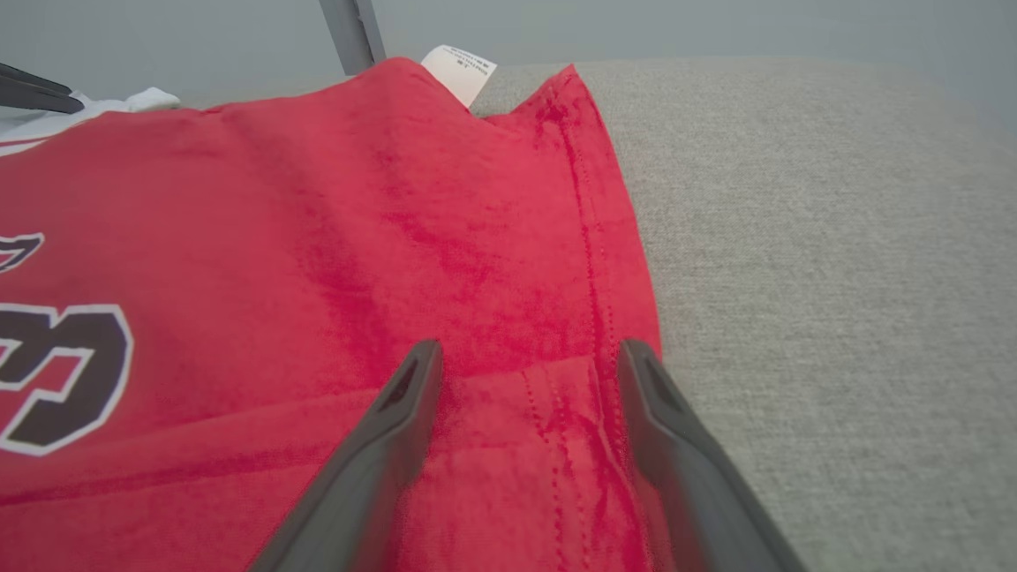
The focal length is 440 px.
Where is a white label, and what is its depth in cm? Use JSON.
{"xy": [460, 70], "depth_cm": 18.5}
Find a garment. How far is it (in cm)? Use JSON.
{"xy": [232, 248], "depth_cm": 14.0}
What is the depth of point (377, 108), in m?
0.168
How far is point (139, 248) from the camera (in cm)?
14.0
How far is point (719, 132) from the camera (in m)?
0.191
